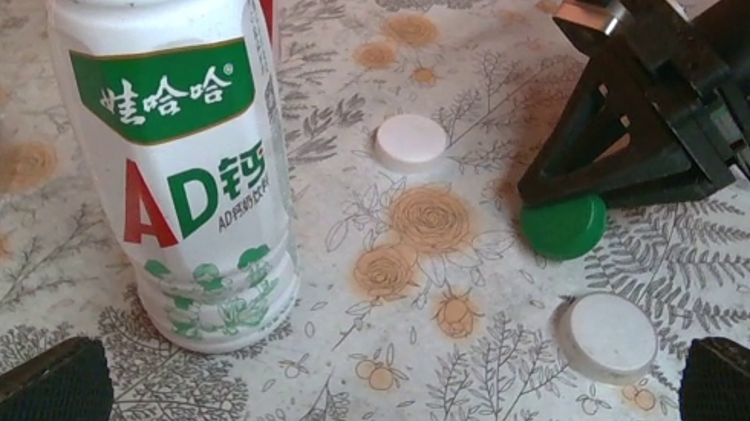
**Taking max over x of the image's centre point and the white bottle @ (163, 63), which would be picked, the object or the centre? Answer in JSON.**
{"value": "the centre"}

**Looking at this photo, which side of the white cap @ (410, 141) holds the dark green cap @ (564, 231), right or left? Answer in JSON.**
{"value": "right"}

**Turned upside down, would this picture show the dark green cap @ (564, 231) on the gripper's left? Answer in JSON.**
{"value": "yes"}

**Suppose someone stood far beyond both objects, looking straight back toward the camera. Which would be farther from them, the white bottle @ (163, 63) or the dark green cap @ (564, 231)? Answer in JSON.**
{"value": "the white bottle"}

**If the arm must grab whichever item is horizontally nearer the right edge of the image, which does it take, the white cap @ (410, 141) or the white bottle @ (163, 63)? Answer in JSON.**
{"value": "the white cap"}

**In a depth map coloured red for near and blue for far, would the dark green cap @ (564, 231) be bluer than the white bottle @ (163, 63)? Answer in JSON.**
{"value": "yes"}

